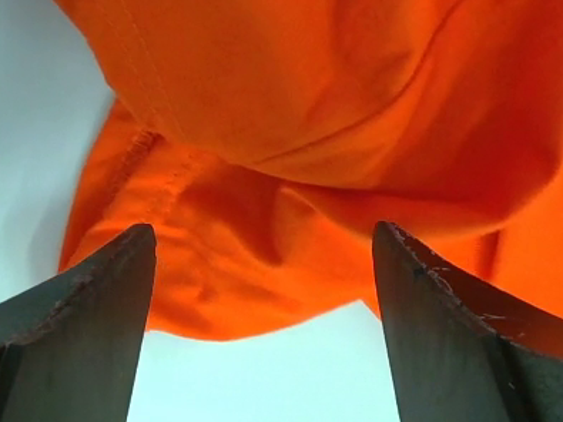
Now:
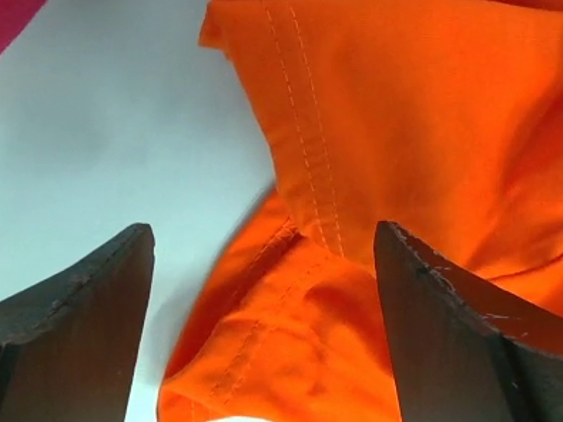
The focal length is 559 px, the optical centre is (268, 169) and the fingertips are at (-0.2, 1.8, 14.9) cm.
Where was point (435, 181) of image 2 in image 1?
[260, 45]
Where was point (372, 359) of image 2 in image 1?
[250, 252]
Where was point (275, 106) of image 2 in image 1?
out of view
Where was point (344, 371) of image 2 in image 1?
[228, 270]
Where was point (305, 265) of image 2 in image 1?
[170, 168]
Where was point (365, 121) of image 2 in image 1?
out of view
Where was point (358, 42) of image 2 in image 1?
out of view
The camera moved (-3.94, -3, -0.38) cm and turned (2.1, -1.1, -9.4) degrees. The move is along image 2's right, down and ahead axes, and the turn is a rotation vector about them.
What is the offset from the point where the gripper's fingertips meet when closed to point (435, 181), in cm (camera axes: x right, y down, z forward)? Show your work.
Match in image 1: (260, 45)
Lens distortion: small
Without the rotation = (260, 45) rotated by (-2.1, 1.1, 9.4) degrees = (289, 67)
Shift in x = 289 - 435 = -146 px
Pixels from centre = 289 - 268 = 21 px
Depth = (focal length * move right - pixels from centre * move ahead) / shift = (559 * (-3.94) - 21 * (-0.38)) / (-146) = (-2202.46 - (-7.98)) / (-146) = -2194.48 / (-146) = 15.0 cm
Right of the camera = (x - centre x) * depth / focal length = (435 - 268) * 15.0 / 559 = 4.5 cm
Down from the camera = (y - centre y) * depth / focal length = (181 - 169) * 15.0 / 559 = 0.3 cm
From the fingertips = (right, down, depth) - fingertips = (4.5, 0.3, 15.0) - (-0.2, 1.8, 14.9) = (4.7, -1.5, 0.1) cm
Is that point where the fingertips would close? maybe
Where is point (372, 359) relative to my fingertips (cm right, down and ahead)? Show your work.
Match in image 1: (250, 252)
Lens distortion: small
Without the rotation = (250, 252) rotated by (-2.1, 1.1, 9.4) degrees = (246, 270)
Shift in x = 246 - 372 = -126 px
Pixels from centre = 246 - 268 = -22 px
Depth = (focal length * move right - pixels from centre * move ahead) / shift = (559 * (-3.94) - (-22) * (-0.38)) / (-126) = (-2202.46 - 8.36) / (-126) = -2210.82 / (-126) = 17.5 cm
Right of the camera = (x - centre x) * depth / focal length = (372 - 268) * 17.5 / 559 = 3.3 cm
Down from the camera = (y - centre y) * depth / focal length = (359 - 169) * 17.5 / 559 = 5.9 cm
From the fingertips = (right, down, depth) - fingertips = (3.3, 5.9, 17.5) - (-0.2, 1.8, 14.9) = (3.5, 4.1, 2.6) cm
Is that point where the fingertips would close? no
